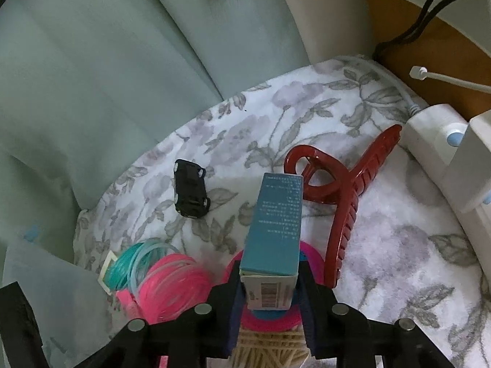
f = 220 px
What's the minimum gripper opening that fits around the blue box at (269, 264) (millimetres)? 24 mm
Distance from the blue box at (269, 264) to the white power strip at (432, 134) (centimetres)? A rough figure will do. 13 cm
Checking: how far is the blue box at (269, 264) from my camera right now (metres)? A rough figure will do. 0.09 m
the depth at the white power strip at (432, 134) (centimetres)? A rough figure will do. 11 cm
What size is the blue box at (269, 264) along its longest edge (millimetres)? 79 mm
